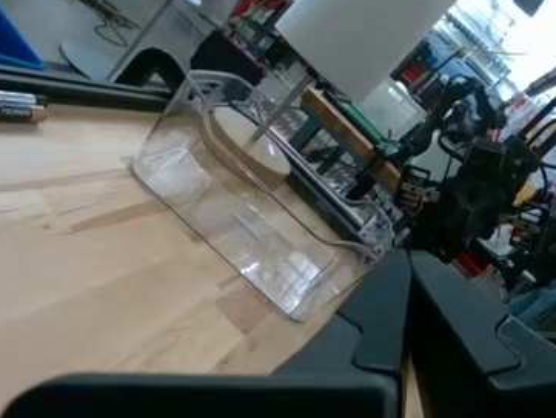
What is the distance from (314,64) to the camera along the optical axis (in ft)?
2.03

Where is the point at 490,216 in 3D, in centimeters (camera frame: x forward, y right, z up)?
(54.4, 24.4, -0.9)

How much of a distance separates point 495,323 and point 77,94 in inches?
20.35

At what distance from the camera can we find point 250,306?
0.46m

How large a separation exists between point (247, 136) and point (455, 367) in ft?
2.19

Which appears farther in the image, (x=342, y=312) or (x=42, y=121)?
(x=42, y=121)

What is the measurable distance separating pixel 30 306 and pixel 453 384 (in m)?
0.29

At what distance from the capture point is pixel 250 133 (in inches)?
29.08

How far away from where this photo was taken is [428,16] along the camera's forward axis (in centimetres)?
61.6

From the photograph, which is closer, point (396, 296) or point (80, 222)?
point (396, 296)

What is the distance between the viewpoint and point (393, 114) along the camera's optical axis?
78.21 inches

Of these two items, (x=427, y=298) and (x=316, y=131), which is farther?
(x=316, y=131)

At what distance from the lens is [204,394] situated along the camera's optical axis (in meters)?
0.04

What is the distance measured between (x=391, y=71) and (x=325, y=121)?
1.32 meters

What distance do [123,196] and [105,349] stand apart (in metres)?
0.17

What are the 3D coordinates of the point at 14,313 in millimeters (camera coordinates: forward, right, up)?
(303, -141, -57)

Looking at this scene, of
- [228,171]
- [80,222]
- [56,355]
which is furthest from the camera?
[228,171]

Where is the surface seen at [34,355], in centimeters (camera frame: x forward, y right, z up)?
(29.2, -12.6, -7.7)

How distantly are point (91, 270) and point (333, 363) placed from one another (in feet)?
1.09

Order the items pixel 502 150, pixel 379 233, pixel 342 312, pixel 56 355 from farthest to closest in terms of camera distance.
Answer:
1. pixel 379 233
2. pixel 502 150
3. pixel 56 355
4. pixel 342 312

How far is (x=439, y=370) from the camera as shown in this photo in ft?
0.25

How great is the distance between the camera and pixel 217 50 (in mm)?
3779

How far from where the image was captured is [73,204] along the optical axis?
0.41 meters
